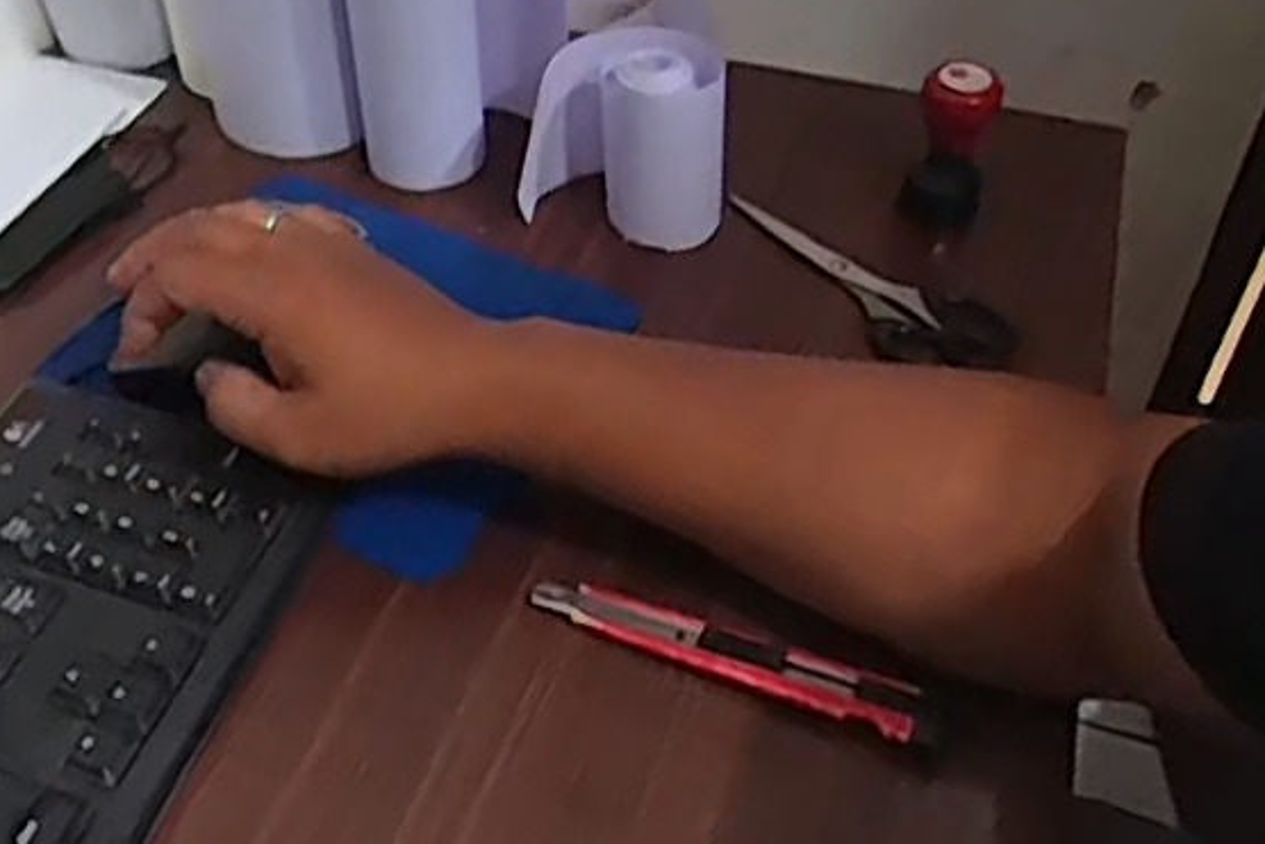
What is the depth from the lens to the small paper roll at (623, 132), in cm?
62.2
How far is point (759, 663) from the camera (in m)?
0.448
